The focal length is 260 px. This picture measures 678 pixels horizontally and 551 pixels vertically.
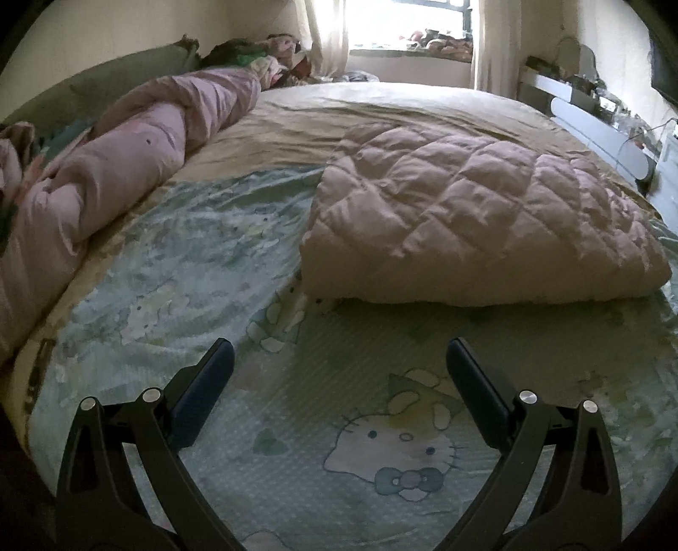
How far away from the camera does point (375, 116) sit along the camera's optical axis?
0.68m

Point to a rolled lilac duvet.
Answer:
(127, 170)

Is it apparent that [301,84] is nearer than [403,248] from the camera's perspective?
No

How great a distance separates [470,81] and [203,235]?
8.943 feet

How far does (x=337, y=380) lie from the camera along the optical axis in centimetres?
20.2

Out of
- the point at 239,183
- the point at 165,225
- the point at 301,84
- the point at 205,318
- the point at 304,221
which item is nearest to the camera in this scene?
the point at 205,318

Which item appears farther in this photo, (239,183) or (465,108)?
(465,108)

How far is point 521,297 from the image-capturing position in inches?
7.87

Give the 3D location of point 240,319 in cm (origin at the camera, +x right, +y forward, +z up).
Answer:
(-10.2, 25.2, -5.1)

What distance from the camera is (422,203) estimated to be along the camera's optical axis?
22.3 cm

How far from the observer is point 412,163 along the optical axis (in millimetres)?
264

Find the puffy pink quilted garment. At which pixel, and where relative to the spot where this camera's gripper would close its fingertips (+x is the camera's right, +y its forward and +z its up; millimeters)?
[475, 225], offset (118, 71, 74)

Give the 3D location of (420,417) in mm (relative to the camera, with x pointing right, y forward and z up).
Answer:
(63, 172, -114)

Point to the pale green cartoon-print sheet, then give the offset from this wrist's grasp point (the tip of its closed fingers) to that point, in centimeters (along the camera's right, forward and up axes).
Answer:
[204,263], offset (-18.5, 19.4, 4.4)

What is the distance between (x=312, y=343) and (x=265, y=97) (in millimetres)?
1358

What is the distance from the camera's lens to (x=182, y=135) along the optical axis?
21.83 inches

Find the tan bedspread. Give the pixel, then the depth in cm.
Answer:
(382, 110), 70.5 cm

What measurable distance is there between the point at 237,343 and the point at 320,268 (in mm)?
102

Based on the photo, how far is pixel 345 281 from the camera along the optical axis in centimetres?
21.9

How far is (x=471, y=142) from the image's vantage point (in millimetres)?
289
